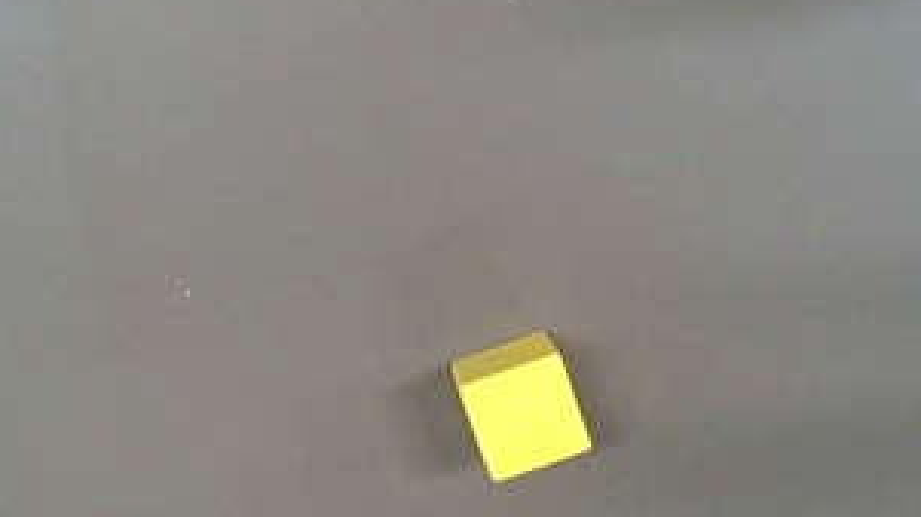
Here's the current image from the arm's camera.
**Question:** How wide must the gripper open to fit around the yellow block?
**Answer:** 4.8 cm

